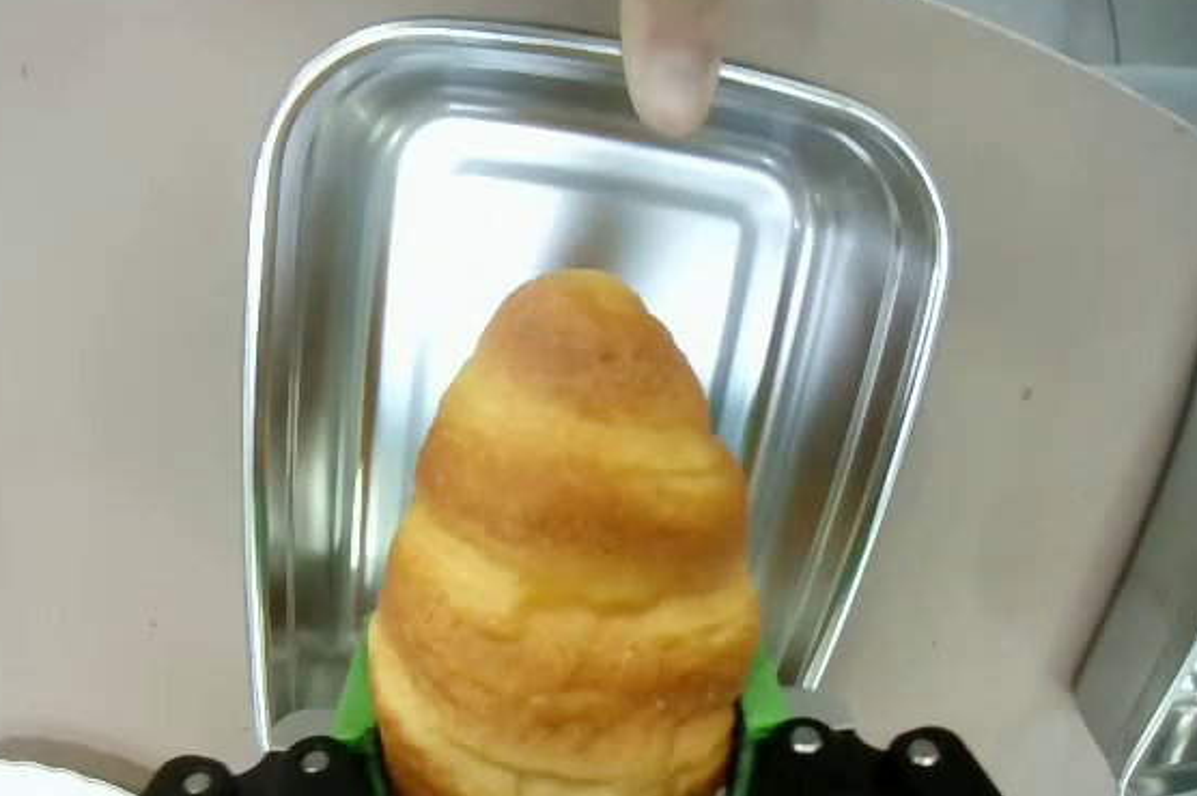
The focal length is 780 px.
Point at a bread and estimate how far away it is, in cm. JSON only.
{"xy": [565, 631], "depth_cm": 9.3}
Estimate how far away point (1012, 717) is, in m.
0.236
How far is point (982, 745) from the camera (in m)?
0.242
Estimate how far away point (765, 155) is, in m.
0.166
